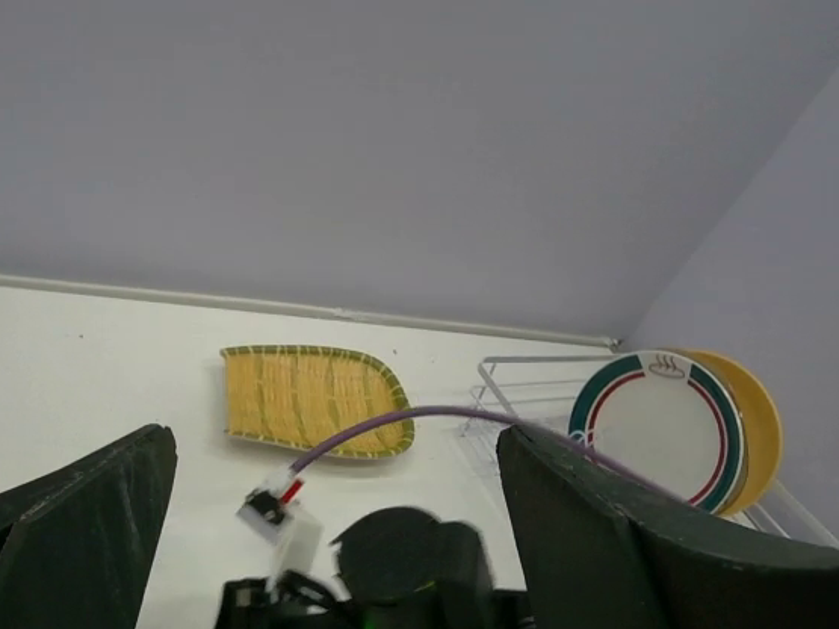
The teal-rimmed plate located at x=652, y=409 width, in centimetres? 17.9cm
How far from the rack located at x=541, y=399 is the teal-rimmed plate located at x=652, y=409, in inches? 7.5in
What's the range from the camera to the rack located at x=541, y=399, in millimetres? 836mm
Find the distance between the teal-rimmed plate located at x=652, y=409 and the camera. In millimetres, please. 657mm
